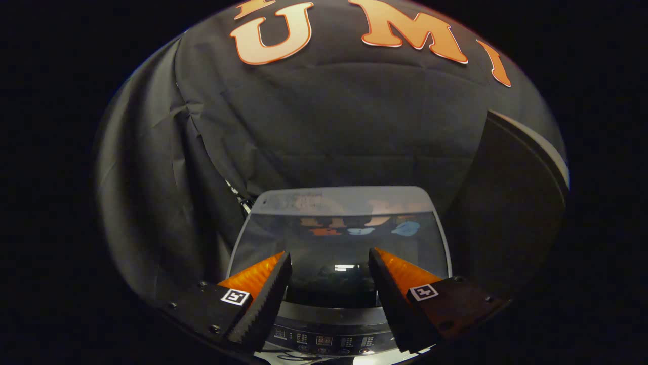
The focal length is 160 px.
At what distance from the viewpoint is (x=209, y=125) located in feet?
1.516

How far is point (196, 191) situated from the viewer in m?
0.499

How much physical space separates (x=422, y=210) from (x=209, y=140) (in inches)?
28.36

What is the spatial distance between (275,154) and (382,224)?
0.519m

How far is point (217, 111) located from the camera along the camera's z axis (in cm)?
45.5

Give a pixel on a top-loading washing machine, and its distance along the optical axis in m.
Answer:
(262, 202), 0.321 m

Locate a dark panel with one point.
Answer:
(511, 202)

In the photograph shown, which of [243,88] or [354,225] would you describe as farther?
[243,88]

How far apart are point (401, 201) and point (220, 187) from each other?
69.1 cm

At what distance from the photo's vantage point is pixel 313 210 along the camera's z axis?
293 mm

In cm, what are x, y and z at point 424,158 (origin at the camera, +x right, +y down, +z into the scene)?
(35.3, -11.4, 51.9)

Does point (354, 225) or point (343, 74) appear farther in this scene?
point (343, 74)

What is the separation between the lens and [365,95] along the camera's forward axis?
41.0cm

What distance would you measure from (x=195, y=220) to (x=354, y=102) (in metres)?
0.769

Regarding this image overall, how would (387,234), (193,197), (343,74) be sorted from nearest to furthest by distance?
(387,234) → (343,74) → (193,197)

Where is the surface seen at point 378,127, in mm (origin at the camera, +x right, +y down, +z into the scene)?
(162, -214, 479)

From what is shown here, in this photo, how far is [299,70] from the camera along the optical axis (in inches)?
14.49

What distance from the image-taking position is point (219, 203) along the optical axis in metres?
0.620

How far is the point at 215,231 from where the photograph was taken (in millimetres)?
587
